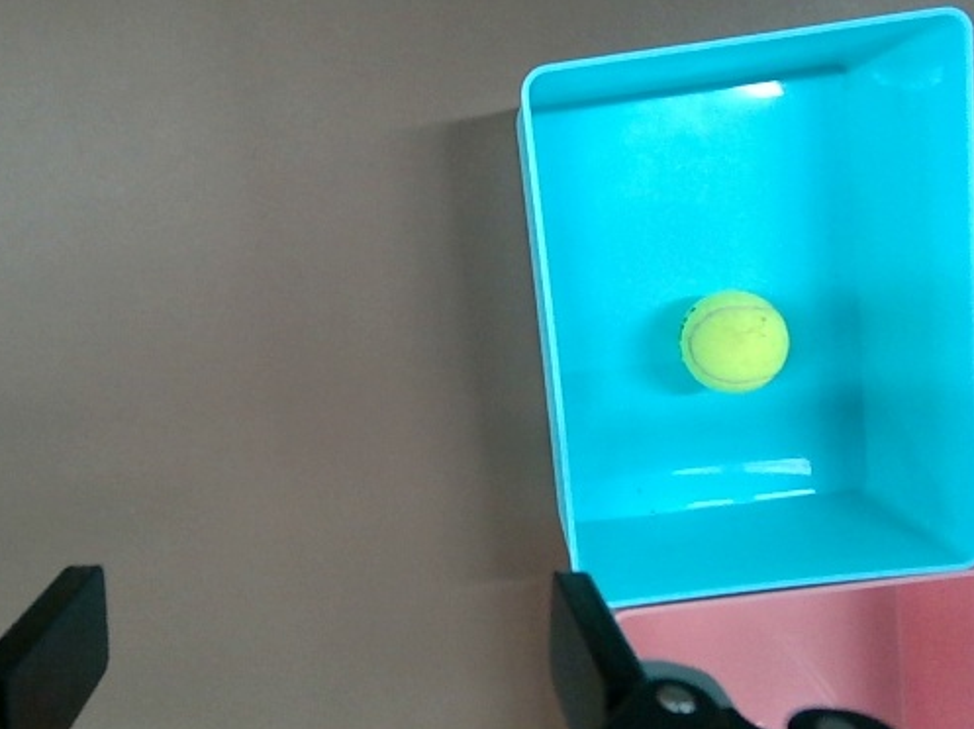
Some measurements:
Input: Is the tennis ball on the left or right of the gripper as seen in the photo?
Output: Right.
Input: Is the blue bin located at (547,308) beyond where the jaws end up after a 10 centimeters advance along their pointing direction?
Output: Yes.
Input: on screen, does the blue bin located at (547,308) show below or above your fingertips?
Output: Above.
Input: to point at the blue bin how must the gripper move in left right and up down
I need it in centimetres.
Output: 10.7 centimeters to the right, 3.0 centimeters up.
